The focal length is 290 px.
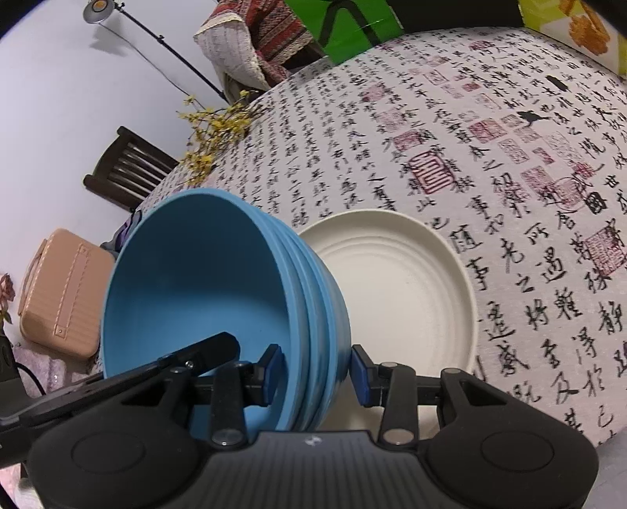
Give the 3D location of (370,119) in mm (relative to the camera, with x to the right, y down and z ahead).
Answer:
(78, -231, 363)

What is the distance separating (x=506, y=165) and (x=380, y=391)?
259 millimetres

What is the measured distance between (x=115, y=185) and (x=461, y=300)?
124.2 centimetres

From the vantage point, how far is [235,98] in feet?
3.710

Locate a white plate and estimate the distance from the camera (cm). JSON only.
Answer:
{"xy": [412, 282], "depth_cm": 21.8}

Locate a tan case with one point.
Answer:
(63, 294)

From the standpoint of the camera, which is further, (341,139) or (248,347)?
(341,139)

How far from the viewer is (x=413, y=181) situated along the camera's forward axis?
0.279m

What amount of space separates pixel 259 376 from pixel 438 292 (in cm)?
15.3

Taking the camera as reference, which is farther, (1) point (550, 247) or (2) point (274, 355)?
(1) point (550, 247)

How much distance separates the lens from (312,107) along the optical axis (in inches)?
18.50

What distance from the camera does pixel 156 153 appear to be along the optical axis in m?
1.179

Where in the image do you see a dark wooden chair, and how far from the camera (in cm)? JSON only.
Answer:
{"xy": [125, 168], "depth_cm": 101.5}

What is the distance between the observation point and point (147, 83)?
1.312 metres

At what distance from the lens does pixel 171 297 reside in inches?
7.07

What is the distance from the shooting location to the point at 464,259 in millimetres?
220

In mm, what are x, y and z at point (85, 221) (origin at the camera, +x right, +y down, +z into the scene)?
(-851, -223, 817)

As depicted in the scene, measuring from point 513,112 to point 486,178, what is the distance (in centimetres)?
11.9

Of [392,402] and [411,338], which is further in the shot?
[411,338]

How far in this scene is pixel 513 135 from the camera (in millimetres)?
229
